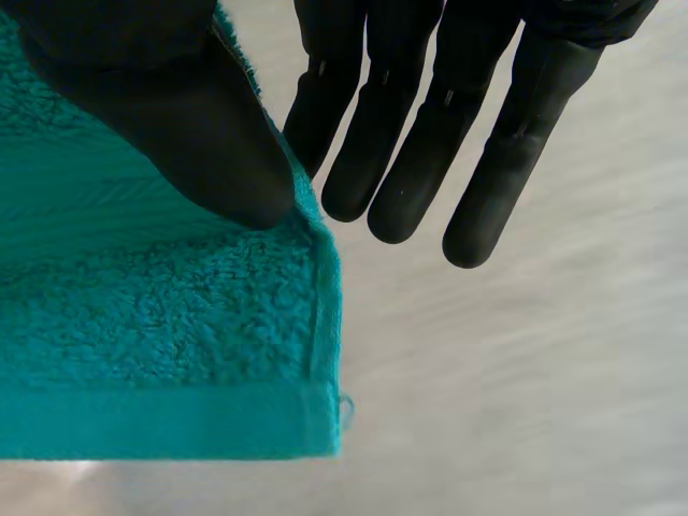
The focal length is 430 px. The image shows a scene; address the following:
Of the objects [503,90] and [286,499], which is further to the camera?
[286,499]

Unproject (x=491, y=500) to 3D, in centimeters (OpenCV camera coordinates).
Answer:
(25.9, 42.0, 71.6)

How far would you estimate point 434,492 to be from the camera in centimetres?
70.4

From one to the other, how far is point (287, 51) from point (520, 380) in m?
0.581

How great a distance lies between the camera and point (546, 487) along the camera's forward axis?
0.716 metres

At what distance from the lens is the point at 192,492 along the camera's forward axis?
67.8cm

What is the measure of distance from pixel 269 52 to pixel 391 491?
68.9 centimetres

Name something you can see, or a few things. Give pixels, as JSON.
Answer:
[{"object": "towel", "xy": [130, 324]}]

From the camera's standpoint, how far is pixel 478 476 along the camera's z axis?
0.701 meters

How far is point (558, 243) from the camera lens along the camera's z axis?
23.74 inches

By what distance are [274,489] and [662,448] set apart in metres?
0.655

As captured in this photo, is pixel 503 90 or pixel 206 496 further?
pixel 206 496

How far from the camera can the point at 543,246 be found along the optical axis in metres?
0.602

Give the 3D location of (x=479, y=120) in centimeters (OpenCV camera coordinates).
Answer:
(18.3, -17.5, 55.3)

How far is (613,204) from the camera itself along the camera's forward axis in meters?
0.592

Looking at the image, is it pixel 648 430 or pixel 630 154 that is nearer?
pixel 630 154

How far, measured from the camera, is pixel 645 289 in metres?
0.631

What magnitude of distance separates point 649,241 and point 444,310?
31.5 centimetres
